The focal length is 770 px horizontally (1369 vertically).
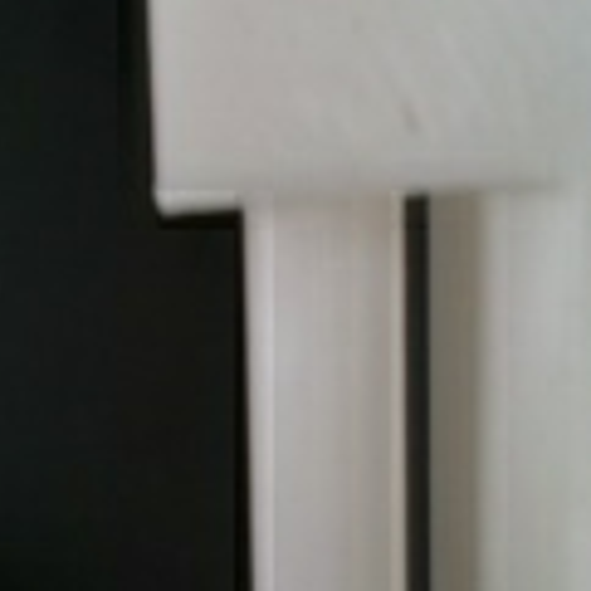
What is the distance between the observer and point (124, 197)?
0.165 m

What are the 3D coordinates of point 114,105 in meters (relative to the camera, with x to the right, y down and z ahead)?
(-0.038, -0.023, 0.165)

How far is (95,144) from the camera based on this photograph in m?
0.164

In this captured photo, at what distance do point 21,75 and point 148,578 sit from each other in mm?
66

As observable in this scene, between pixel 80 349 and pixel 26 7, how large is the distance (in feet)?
0.137

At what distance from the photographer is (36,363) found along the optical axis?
0.163 meters

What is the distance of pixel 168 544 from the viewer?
165 mm

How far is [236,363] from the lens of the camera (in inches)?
6.53

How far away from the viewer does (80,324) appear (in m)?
0.164

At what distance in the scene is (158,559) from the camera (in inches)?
6.48

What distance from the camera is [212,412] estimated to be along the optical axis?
0.165 meters

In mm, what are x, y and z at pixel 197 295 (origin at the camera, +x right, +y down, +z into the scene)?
(-21, 0, 165)

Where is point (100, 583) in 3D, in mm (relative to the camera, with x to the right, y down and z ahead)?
(-42, 35, 164)

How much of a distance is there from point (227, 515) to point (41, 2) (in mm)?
72

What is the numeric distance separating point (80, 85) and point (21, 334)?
0.106 feet

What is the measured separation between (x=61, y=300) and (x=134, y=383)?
0.018 meters

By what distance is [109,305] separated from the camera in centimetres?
16.4
